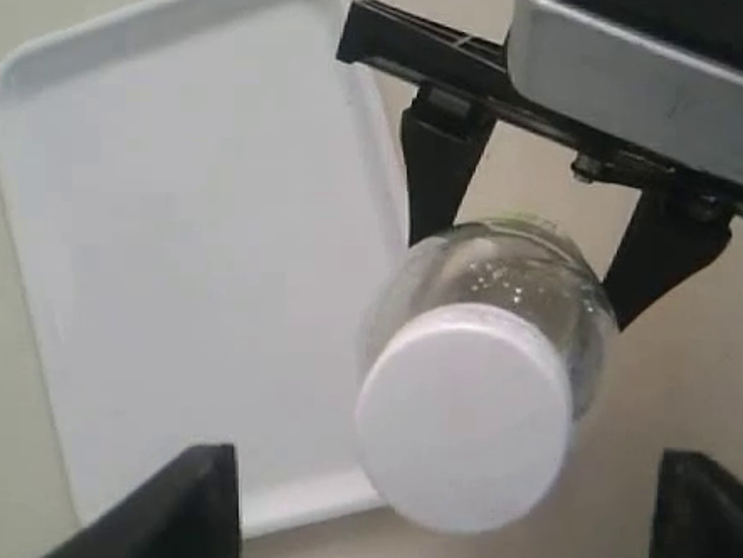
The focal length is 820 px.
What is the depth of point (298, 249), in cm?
39.8
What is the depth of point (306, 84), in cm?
40.0
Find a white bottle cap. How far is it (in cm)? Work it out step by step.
Pixel: (466, 397)
Edges: (464, 305), (464, 531)
Apparent span = 531 − 305 = 226 px
Real span ≈ 4.1 cm
Depth = focal length × real span / apparent span = 820 × 4.1 / 226 = 14.9 cm
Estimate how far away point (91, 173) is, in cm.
41.9
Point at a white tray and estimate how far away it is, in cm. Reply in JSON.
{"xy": [200, 173], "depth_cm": 40.9}
